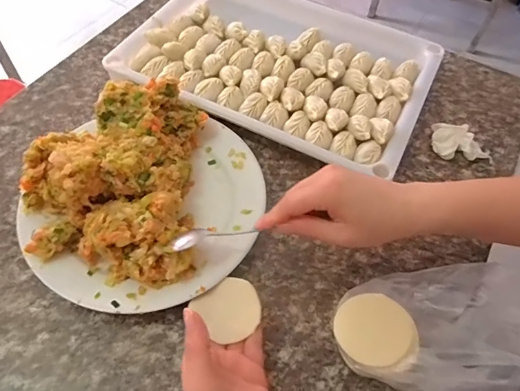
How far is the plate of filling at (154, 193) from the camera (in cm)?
42.0
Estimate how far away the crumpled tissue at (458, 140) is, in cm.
51.9
